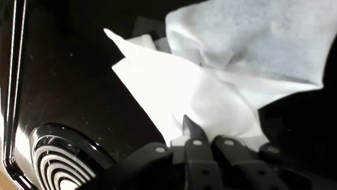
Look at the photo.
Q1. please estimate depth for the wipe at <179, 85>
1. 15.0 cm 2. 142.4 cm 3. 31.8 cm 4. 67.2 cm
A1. 1

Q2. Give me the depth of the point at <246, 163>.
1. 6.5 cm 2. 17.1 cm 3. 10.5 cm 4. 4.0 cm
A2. 3

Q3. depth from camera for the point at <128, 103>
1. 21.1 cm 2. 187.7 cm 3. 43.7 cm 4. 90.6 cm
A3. 1

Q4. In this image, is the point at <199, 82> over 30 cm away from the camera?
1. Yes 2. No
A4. 2

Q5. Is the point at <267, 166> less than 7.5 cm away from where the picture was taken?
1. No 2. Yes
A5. 1

